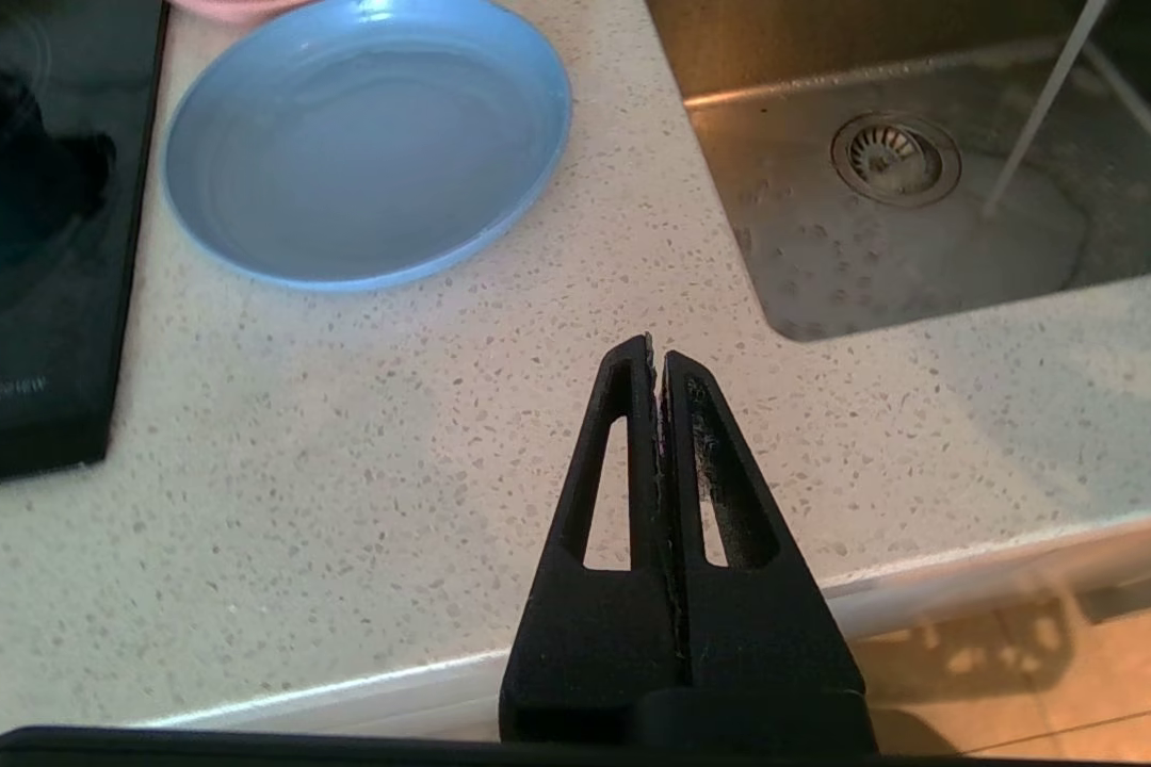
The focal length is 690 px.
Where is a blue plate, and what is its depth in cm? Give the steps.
Location: (370, 126)
Edge pixels: (166, 144), (564, 144)
Size in pixels = 564 - 166 = 398 px
Physical size ≈ 20.3 cm
Distance from the camera = focal length · physical size / size in pixels = 690 · 20.3 / 398 = 35.2 cm
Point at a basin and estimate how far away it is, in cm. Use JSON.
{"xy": [862, 97], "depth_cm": 64.0}
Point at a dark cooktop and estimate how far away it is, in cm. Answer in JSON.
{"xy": [19, 225], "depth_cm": 34.9}
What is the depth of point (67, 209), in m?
0.35
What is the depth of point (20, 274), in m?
0.34
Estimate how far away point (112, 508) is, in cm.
27.9
